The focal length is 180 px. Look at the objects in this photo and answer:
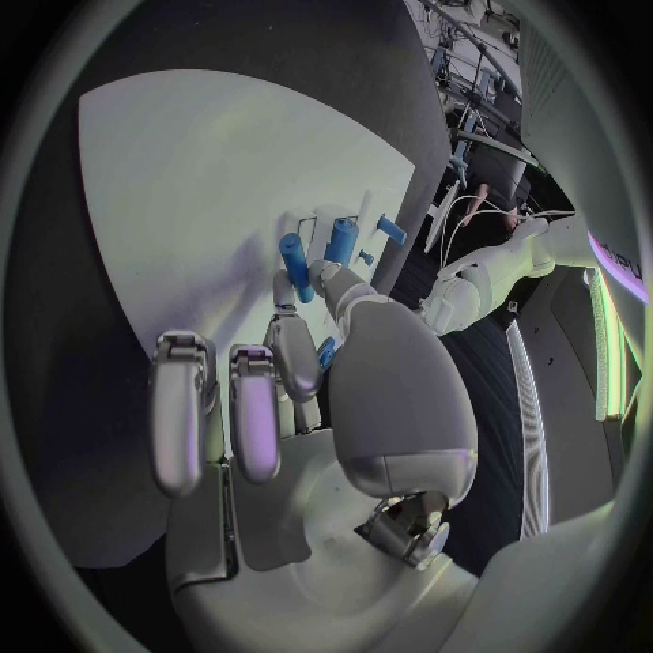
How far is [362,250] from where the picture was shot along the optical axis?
245 mm

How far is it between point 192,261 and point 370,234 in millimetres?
225

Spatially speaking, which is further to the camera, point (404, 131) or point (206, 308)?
point (404, 131)

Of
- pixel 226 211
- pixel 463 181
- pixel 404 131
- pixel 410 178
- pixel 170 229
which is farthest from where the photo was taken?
pixel 463 181

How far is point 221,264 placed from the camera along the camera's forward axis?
10.2 centimetres

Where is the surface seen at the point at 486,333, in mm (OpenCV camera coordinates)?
(2116, 82, 1781)

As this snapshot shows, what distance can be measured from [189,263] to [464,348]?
76.86 inches

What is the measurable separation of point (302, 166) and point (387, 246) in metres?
0.317

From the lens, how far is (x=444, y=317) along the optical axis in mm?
312

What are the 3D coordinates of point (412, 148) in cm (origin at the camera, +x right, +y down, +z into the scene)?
(14.5, -22.5, 21.7)

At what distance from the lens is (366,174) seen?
0.167 metres

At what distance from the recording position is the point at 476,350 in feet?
4.889

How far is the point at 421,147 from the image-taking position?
0.774 feet

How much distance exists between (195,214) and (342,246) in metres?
0.114

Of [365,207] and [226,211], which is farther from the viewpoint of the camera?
[365,207]

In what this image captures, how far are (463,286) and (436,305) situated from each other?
72 mm

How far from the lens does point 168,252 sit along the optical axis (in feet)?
0.232

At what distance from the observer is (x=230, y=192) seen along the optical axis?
8.3cm

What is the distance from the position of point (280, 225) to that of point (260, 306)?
0.060 metres

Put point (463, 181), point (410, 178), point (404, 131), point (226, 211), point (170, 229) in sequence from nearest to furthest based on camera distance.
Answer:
1. point (170, 229)
2. point (226, 211)
3. point (404, 131)
4. point (410, 178)
5. point (463, 181)

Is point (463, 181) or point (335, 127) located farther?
point (463, 181)

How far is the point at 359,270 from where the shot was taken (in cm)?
28.5

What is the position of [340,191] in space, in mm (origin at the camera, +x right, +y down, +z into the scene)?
(18, -100, 152)
